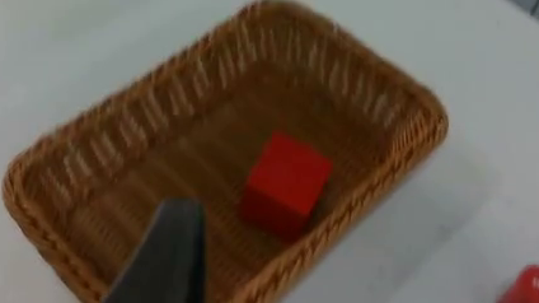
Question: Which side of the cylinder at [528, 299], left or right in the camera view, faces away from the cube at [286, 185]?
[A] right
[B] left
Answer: A

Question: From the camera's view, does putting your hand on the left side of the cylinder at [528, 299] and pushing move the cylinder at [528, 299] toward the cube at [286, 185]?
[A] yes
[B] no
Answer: B

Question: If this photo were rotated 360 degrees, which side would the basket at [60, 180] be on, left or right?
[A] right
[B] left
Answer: B

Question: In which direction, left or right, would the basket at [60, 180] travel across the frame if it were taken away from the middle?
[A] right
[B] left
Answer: B

